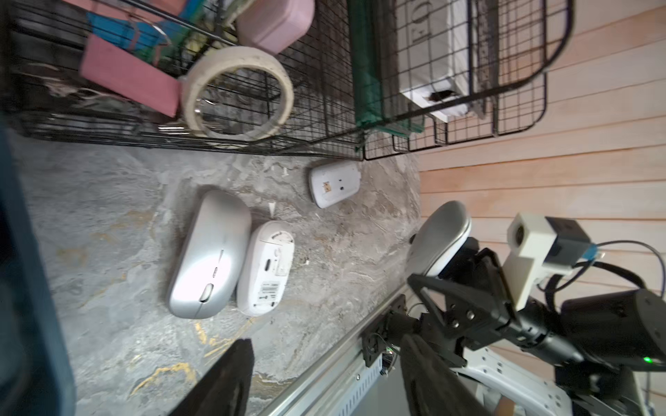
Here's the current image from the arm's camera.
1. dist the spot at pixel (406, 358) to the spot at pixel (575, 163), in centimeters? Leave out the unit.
69.6
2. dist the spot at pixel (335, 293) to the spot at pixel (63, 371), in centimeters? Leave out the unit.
30.6
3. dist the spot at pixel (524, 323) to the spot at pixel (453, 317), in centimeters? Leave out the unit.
7.0
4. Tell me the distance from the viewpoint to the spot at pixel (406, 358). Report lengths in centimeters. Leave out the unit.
8.9
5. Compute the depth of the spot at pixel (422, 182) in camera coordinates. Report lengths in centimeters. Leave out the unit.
71.2
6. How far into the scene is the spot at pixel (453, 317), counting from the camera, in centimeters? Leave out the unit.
25.1
